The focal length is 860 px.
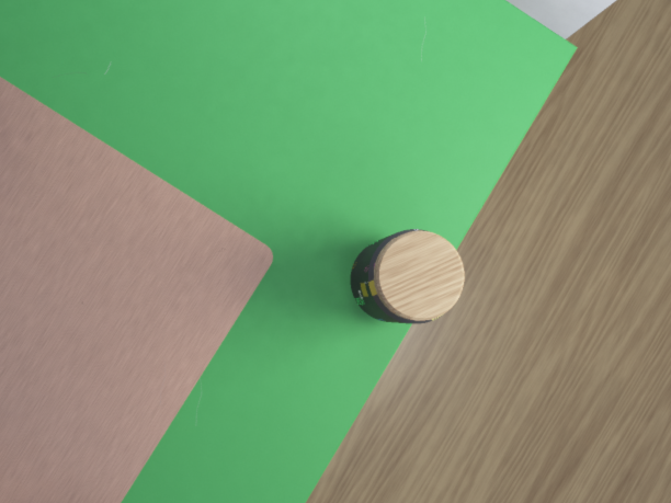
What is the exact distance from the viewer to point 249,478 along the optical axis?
2.446 ft

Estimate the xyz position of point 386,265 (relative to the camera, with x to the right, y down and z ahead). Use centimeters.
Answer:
(3.9, 1.1, 65.6)

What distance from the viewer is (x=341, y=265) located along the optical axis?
769 millimetres

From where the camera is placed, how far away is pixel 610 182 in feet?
5.958

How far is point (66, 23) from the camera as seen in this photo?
75.0cm

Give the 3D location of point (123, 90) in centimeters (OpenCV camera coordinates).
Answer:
(-18.6, -14.1, 75.3)

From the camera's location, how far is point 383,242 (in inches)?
26.64

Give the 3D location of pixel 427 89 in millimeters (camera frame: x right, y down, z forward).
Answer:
(83, -148, 791)

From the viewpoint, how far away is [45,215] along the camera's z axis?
28.96 inches

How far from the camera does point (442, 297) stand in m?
0.660

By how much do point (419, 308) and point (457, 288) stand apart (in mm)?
34

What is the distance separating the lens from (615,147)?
1823 mm

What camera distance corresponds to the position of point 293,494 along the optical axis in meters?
0.750
